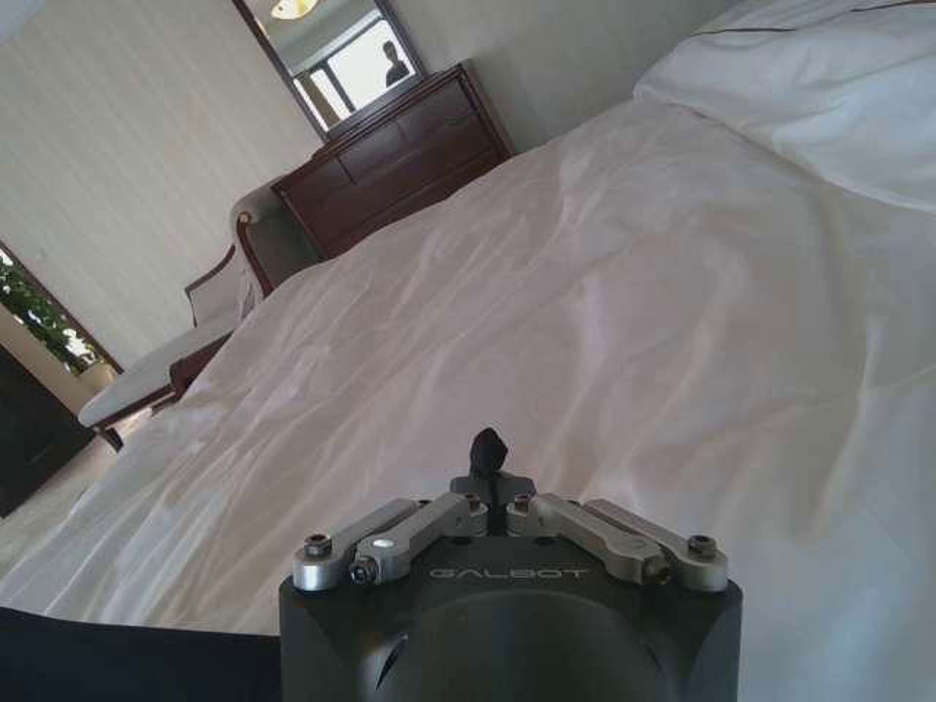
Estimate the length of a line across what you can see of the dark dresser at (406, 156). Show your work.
Actual size ≈ 111.7 cm
Endpoints: (301, 223), (484, 107)
Size in the image = √((484 − 301)² + (223 − 107)²) = 217 px
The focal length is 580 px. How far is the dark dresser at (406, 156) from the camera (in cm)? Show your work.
Distance = focal length × actual size ÷ size in the image = 580 × 111.7 ÷ 217 = 298.6 cm
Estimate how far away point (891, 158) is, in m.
0.447
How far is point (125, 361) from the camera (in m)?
4.167
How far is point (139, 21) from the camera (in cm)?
304.8
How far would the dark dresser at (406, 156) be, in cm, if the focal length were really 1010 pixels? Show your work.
Distance = focal length × actual size ÷ size in the image = 1010 × 111.7 ÷ 217 = 519.9 cm
